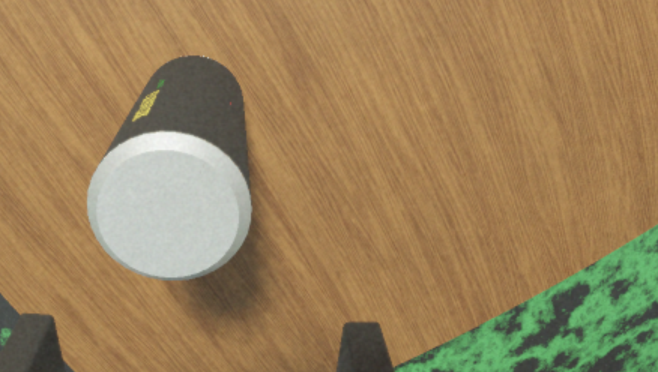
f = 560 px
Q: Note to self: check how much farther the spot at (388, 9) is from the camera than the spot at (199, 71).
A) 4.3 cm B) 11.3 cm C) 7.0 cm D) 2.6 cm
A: A)
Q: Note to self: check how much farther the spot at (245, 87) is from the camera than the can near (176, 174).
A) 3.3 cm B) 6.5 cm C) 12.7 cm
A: C)
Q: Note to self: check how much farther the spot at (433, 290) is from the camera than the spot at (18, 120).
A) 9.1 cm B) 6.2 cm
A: A)
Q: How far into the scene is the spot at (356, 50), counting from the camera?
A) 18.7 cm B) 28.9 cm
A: B)
